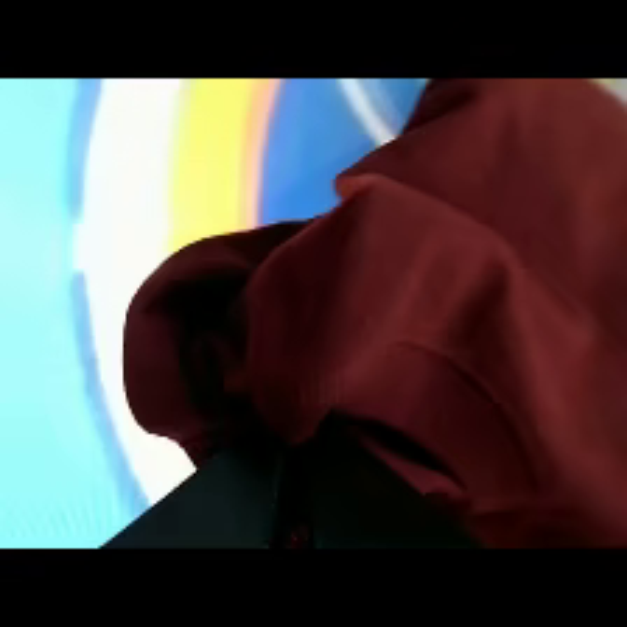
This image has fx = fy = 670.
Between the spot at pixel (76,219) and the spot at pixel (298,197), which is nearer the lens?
The spot at pixel (76,219).

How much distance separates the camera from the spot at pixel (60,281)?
About 18.4 cm.

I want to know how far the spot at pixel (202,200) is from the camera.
About 20.6 cm.

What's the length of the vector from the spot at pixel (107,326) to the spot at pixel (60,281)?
About 1.8 cm.

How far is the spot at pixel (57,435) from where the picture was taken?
About 18.3 cm.

